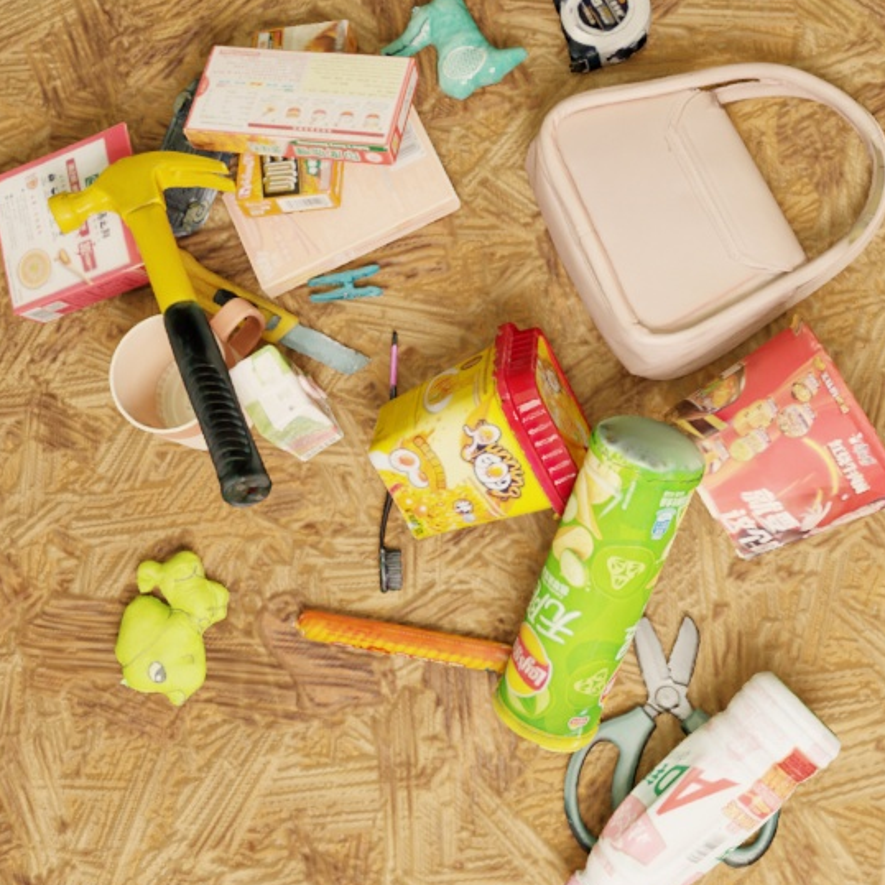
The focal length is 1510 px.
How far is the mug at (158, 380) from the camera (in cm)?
107.1
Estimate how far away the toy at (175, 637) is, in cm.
108.4
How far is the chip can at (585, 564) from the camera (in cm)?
94.9
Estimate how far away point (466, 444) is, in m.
0.951
